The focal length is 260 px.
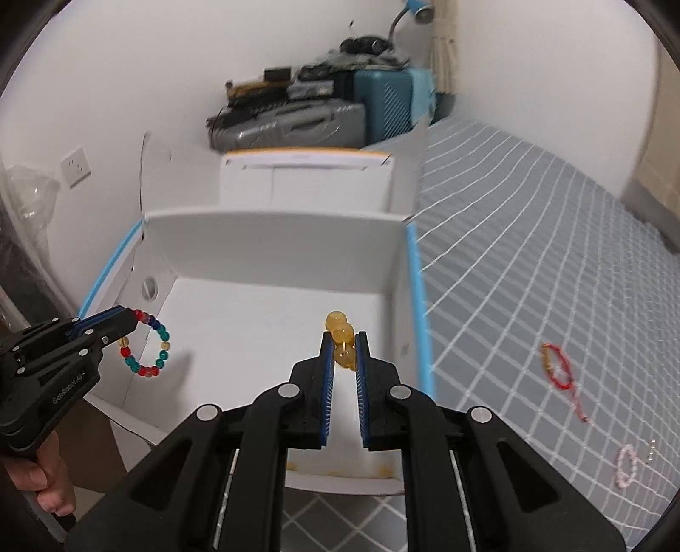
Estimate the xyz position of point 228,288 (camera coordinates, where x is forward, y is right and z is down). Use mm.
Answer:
(341, -166, 16)

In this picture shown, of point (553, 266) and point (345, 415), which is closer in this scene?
point (345, 415)

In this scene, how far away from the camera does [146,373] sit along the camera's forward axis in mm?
169

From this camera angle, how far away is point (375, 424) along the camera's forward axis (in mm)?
65

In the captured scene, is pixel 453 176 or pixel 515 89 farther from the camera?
pixel 515 89

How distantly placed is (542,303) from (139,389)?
60.0 centimetres

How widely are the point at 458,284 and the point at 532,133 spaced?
0.903m

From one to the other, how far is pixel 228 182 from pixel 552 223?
76.7 centimetres

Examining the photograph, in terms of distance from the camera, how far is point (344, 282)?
0.326 m

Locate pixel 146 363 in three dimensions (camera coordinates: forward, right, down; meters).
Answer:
(0.258, -0.266, 0.115)

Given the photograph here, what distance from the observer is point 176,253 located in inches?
12.28

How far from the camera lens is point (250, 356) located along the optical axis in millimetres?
278

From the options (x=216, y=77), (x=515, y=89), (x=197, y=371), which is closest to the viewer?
(x=197, y=371)

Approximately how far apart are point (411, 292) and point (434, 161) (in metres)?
0.613

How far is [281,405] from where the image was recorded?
0.067 metres

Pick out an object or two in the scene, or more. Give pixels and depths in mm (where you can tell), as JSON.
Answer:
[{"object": "red cord bracelet", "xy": [557, 365]}, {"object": "translucent amber-yellow bead bracelet", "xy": [340, 336]}, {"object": "pale pink bead bracelet", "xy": [627, 465]}, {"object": "bed cover", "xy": [531, 263], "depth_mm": 404}]

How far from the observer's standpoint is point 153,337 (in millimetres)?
283

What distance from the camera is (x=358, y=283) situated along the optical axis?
32.6 cm
